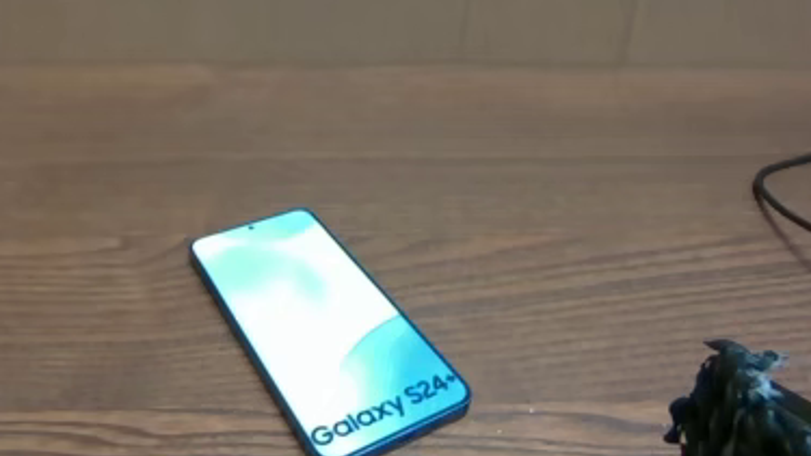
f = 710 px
The z-distance from the camera to the phone is 0.326 m.
Aligning the TCP with the phone requires a shift to the right.
